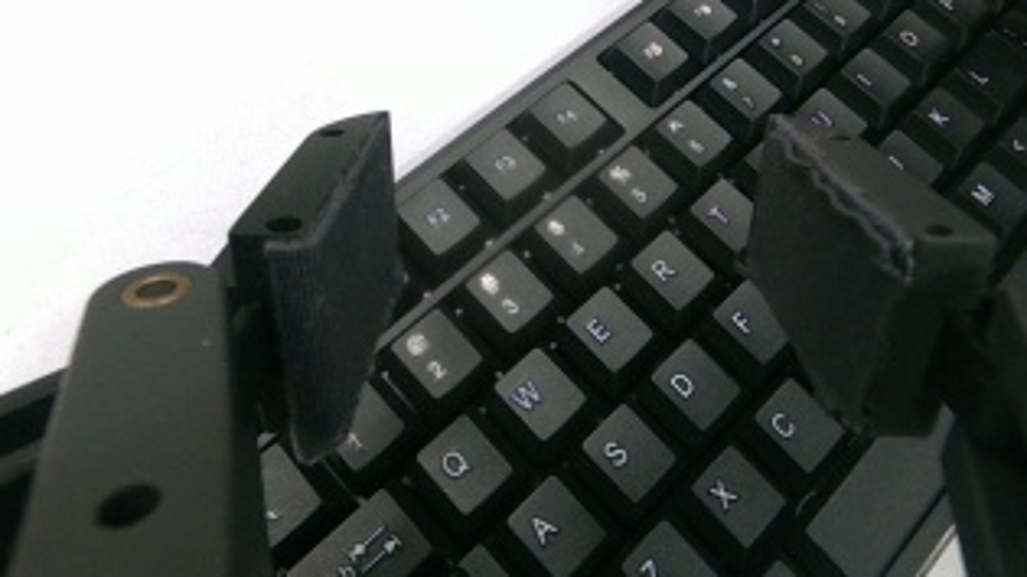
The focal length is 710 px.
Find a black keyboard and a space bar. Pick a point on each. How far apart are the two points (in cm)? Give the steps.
Black keyboard: at (591, 471), depth ~ 13.0 cm
Space bar: at (881, 503), depth ~ 13.2 cm
Offset in the image plane ~ 5.5 cm
Depth offset = 13.2 - 13.0 = 0.2 cm
Straight-line distance = sqrt(offset in the image plane**2 + depth offset**2) = sqrt(5.5**2 + 0.2**2) = 5.5 cm
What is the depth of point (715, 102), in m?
0.167
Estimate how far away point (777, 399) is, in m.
0.137
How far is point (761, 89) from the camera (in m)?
0.167
